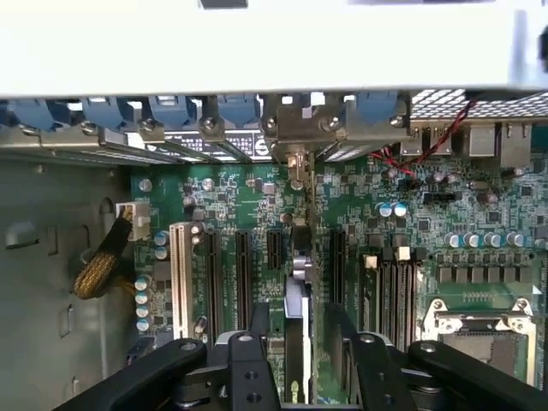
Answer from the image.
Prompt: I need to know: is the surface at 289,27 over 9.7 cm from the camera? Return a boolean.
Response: False

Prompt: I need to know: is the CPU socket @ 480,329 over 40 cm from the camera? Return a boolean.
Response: False

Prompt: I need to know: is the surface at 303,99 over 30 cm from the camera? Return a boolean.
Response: False

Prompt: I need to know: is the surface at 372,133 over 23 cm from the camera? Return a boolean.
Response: False

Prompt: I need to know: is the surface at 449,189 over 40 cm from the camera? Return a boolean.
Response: False

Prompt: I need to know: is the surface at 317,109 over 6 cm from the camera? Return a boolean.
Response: True

